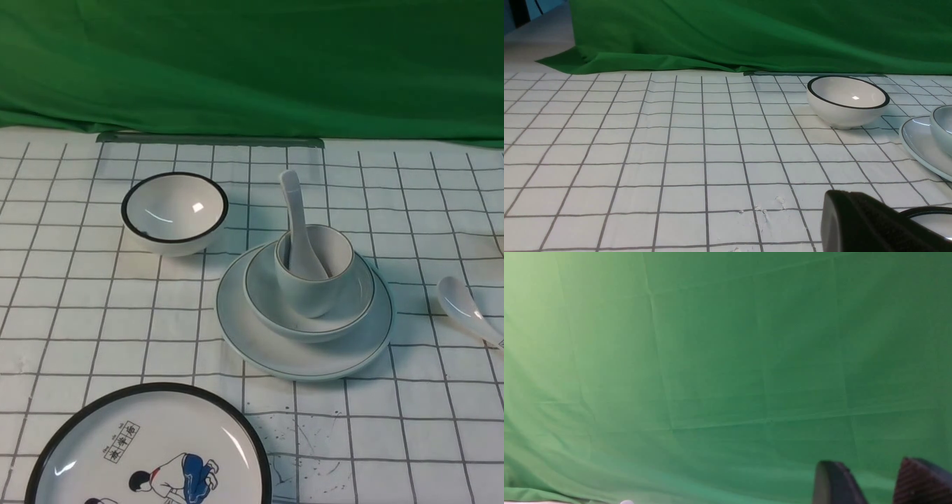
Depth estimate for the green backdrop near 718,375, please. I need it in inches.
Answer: 28
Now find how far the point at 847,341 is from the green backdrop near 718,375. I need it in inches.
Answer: 9
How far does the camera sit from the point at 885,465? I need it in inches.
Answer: 25
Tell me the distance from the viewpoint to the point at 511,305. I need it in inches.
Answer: 32
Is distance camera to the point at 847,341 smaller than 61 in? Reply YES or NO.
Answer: YES
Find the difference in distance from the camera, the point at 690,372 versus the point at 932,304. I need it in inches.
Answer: 5
